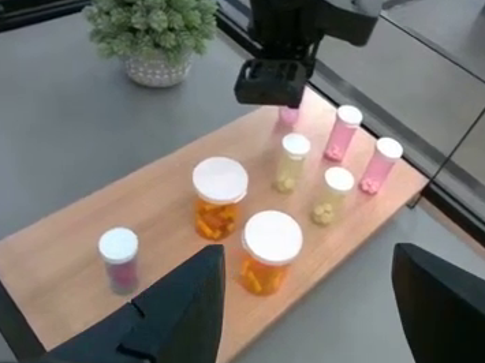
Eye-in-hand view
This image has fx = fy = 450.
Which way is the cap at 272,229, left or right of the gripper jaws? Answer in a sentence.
Relative to the gripper, the cap at 272,229 is on the left.
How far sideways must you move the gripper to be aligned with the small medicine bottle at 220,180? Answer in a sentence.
Seen from the wrist camera, the small medicine bottle at 220,180 is offset from the fingertips by 5.7 cm left.
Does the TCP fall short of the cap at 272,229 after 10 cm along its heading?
yes
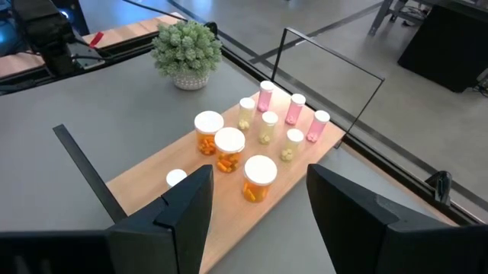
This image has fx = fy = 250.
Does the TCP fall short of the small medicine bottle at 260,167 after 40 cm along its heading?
no
